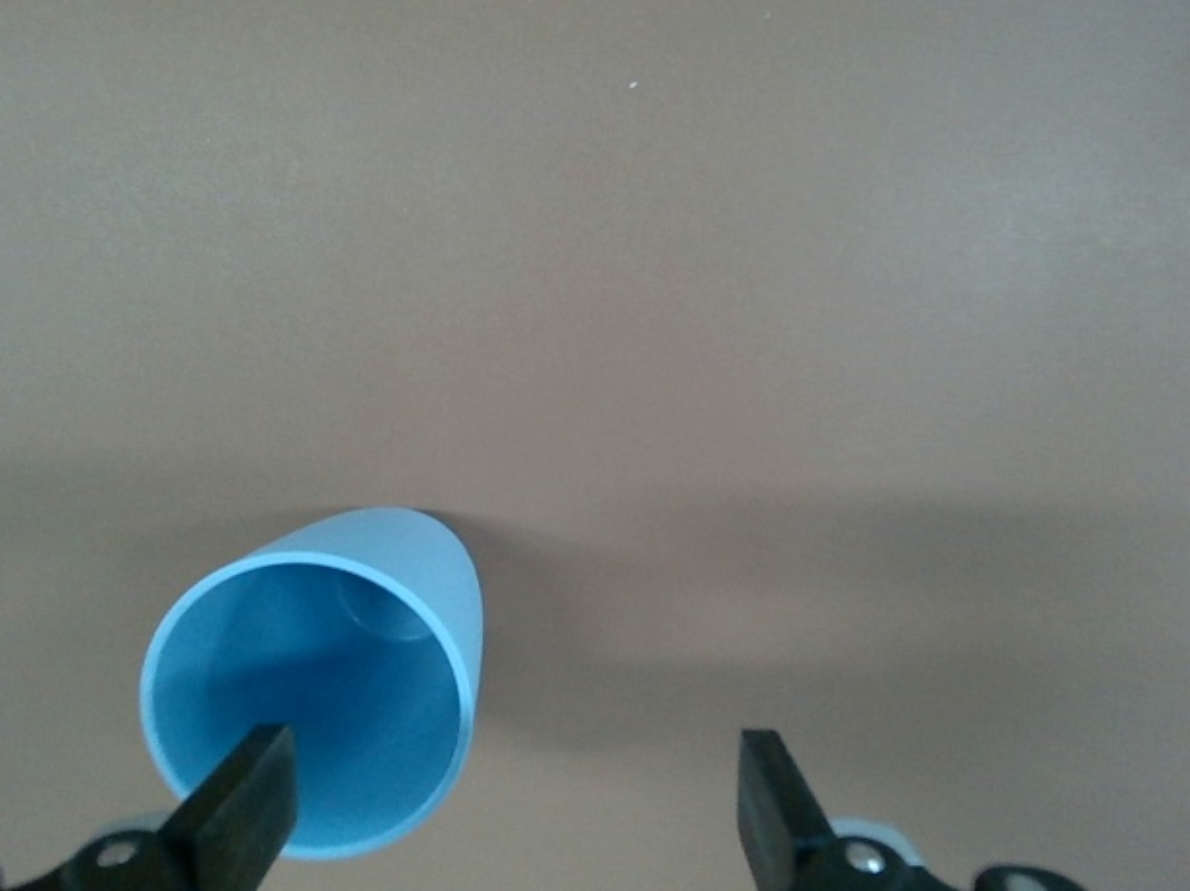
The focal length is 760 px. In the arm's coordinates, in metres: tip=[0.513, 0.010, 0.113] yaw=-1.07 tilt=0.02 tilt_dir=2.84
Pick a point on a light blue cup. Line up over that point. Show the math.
Light blue cup: pixel (340, 634)
Going straight down, the gripper lands at: (546, 590)
Error right in the picture ≈ -0.074 m
Error up in the picture ≈ -0.012 m
Picture right, in the arm's axes = (cos(yaw), sin(yaw)) = (cos(-1.07), sin(-1.07)) = (0.480, -0.877)
Picture up, in the arm's axes = (-sin(yaw), cos(yaw)) = (0.877, 0.480)
Move = error right × picture right + error up × picture up = -0.074 × (0.480, -0.877) + (-0.012) × (0.877, 0.480) = (-0.046, 0.059) m
Target = tip + move = (0.513, 0.010) + (-0.046, 0.059) = (0.467, 0.069) m
Length of the move = √((-0.046)² + 0.059²) = 0.075 m
Lined up to begin with (within 0.02 m)? 0.075 ≥ 0.02, so no
